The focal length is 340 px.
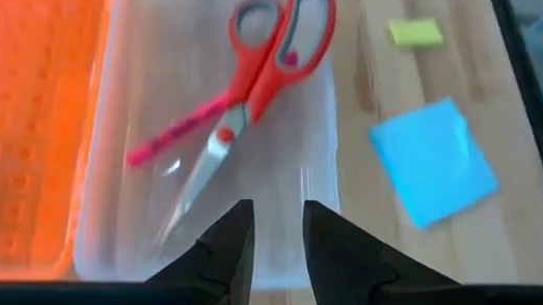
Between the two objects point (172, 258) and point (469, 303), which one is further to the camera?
point (172, 258)

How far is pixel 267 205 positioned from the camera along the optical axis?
21.5 centimetres

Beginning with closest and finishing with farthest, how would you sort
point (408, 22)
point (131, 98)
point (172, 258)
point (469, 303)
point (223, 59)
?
1. point (469, 303)
2. point (172, 258)
3. point (131, 98)
4. point (223, 59)
5. point (408, 22)

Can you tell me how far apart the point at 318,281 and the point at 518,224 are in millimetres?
236

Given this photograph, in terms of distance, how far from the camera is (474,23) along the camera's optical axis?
31.3 centimetres

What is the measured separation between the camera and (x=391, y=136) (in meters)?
0.248

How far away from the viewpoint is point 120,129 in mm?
209

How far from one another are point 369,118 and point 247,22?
4.43 inches

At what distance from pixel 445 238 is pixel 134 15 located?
0.876 feet

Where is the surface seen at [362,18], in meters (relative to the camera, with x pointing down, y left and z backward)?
(-0.112, -0.075, -0.285)

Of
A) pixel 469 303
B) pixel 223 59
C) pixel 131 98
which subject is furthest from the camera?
pixel 223 59

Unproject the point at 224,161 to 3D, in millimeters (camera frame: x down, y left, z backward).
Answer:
(6, 31, -217)

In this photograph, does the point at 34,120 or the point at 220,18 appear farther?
the point at 220,18

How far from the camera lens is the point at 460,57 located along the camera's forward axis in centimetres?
29.5

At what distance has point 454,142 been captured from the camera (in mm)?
256

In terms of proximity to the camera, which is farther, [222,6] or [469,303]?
[222,6]

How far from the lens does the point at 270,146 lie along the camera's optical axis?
8.96 inches

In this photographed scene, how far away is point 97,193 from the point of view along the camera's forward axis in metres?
0.193

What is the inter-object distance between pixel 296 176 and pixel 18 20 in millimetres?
213

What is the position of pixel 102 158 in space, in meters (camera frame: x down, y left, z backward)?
(0.004, 0.104, -0.200)

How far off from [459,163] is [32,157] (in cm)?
28.6

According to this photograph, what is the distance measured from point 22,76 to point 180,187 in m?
0.124

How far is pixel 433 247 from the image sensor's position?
0.232m
